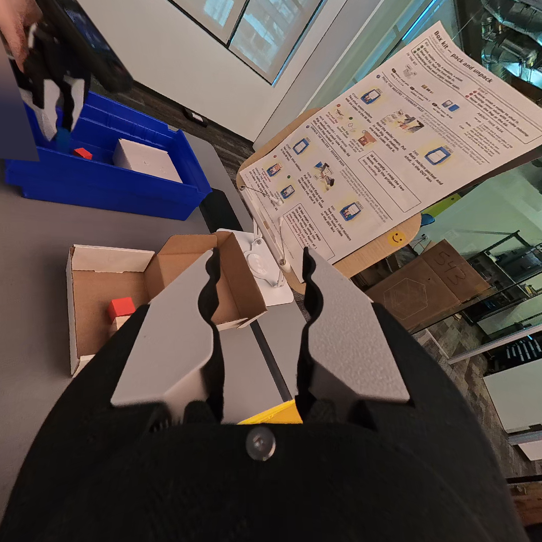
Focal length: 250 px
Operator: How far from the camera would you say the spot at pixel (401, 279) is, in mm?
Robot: About 2529 mm.
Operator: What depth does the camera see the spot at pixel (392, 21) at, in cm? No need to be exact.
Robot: 271 cm.
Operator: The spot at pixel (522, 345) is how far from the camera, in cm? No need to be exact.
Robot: It's about 399 cm away.
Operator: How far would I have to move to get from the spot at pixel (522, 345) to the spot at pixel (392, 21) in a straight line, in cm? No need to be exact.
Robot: About 484 cm, straight-line.
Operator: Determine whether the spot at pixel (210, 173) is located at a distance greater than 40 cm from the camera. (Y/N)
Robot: Y
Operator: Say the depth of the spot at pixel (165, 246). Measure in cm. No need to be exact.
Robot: Estimated at 37 cm.
